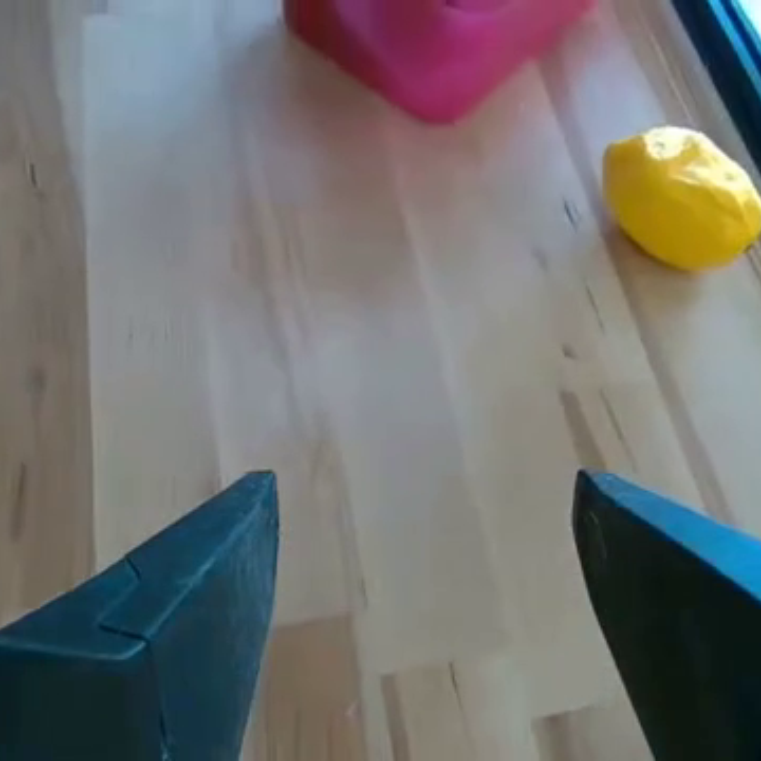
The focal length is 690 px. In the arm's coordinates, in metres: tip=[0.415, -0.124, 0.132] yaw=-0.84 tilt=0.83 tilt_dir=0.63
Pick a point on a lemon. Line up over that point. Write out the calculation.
Lemon: pixel (683, 199)
Spot straight below the gripper: (361, 617)
Gap right in the picture ~ 0.122 m
Gap up in the picture ~ 0.155 m
Picture right, in the arm's axes = (cos(yaw), sin(yaw)) = (cos(-0.84), sin(-0.84)) = (0.667, -0.745)
Picture up, in the arm's axes = (-sin(yaw), cos(yaw)) = (0.745, 0.667)
Move = gap right * picture right + gap up * picture up = 0.122 * (0.667, -0.745) + 0.155 * (0.745, 0.667) = (0.197, 0.012) m
Target = tip + move = (0.415, -0.124) + (0.197, 0.012) = (0.612, -0.112) m
Distance to move = sqrt(0.197**2 + 0.012**2) = 0.197 m
Lined up before moving (within 0.02 m)? 0.197 >= 0.02, so no
